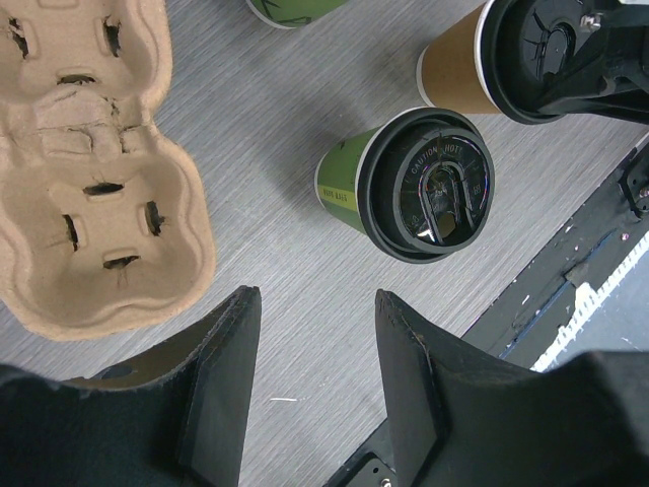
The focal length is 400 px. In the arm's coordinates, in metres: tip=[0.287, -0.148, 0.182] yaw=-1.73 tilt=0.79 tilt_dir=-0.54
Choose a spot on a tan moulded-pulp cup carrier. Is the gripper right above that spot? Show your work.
Tan moulded-pulp cup carrier: at (96, 203)
Where the gripper would land: (239, 237)
Gap right in the picture ≈ -0.091 m
Gap up in the picture ≈ 0.029 m
Picture right, in the arm's axes = (cos(yaw), sin(yaw)) = (cos(-1.73), sin(-1.73)) = (-0.159, -0.987)
Picture up, in the arm's axes = (-sin(yaw), cos(yaw)) = (0.987, -0.159)
Move = gap right · picture right + gap up · picture up = -0.091 · (-0.159, -0.987) + 0.029 · (0.987, -0.159) = (0.043, 0.085) m
Goal = tip + move = (0.287, -0.148) + (0.043, 0.085) = (0.330, -0.063) m
Distance to move = √(0.043² + 0.085²) = 0.095 m
Lined up (within 0.02 m)? 0.095 ≥ 0.02, so no
